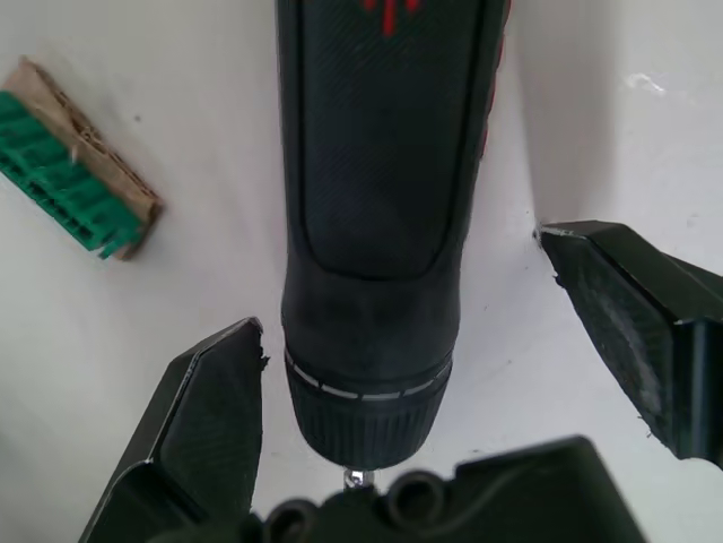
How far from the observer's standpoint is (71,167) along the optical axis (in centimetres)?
10.7

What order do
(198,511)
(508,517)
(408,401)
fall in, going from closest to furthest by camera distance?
1. (508,517)
2. (198,511)
3. (408,401)

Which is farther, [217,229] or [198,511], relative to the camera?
[217,229]

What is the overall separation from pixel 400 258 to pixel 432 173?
16 mm

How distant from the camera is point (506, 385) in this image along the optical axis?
95 millimetres

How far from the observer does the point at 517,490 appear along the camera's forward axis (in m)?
0.05

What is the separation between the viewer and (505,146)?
93 mm

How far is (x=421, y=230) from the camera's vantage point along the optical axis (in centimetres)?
7.4

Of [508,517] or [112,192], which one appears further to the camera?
[112,192]

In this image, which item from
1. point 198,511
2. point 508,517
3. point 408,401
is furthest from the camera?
point 408,401

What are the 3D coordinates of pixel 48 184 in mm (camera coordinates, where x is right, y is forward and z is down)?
(-74, 102, -19)

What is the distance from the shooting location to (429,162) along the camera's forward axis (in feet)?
0.23

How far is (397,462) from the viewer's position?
0.342 feet

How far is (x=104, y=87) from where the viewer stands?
98 millimetres

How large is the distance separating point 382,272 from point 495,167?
1.50 inches

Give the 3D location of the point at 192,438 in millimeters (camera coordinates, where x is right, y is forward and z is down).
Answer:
(-28, 70, 27)

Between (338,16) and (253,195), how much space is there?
5.0cm

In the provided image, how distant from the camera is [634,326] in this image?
71 millimetres

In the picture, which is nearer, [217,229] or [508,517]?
[508,517]

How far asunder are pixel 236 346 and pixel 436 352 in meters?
0.04

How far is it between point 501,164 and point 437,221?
0.03m

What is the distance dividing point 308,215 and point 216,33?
43 millimetres

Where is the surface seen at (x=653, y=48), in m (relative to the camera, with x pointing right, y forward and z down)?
(0.053, 0.081, -0.040)
